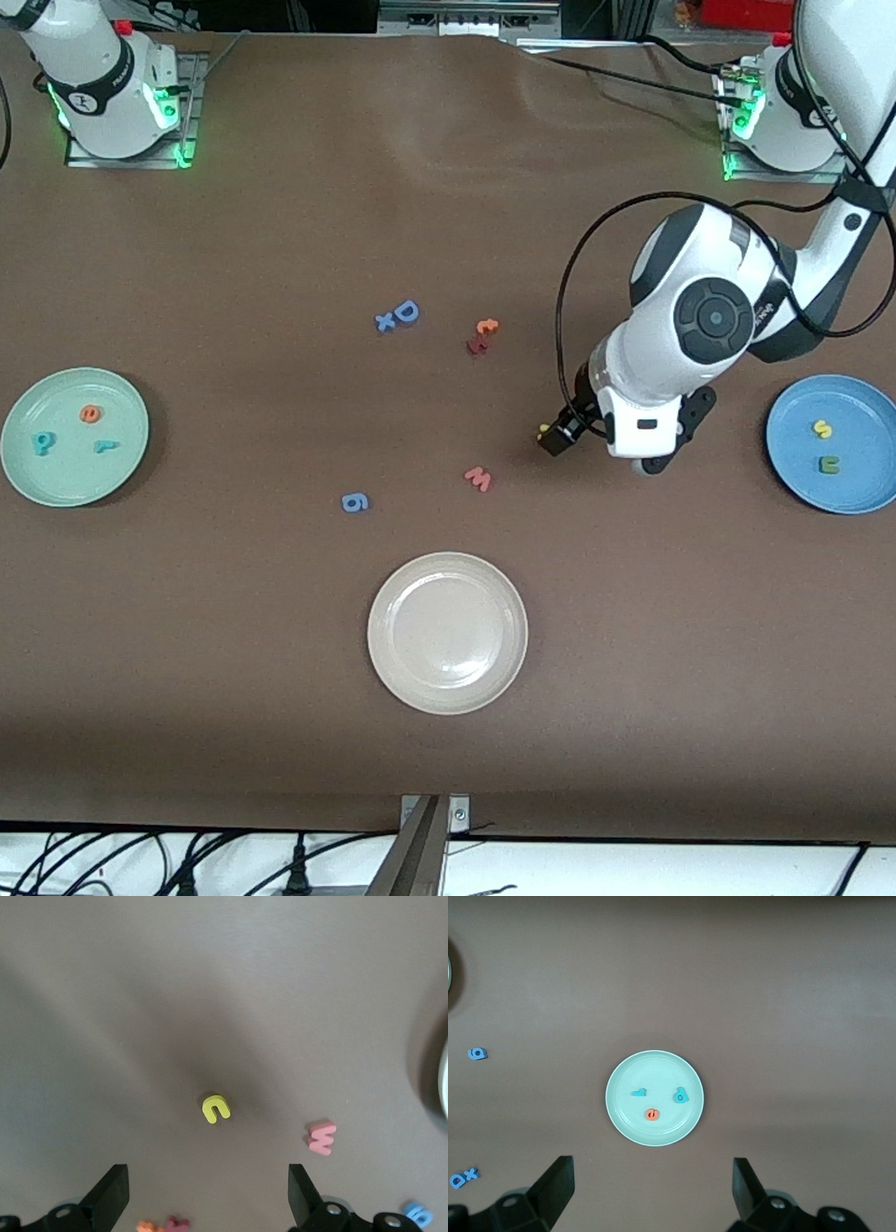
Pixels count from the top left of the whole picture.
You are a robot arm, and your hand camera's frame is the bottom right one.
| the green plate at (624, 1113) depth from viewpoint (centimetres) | 56.8 |
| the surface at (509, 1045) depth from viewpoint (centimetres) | 56.9 |
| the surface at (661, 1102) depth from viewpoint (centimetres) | 56.8 |
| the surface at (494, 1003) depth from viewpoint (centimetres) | 56.0 |
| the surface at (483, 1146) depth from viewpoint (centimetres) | 59.3 |
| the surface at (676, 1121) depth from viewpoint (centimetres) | 56.9 |
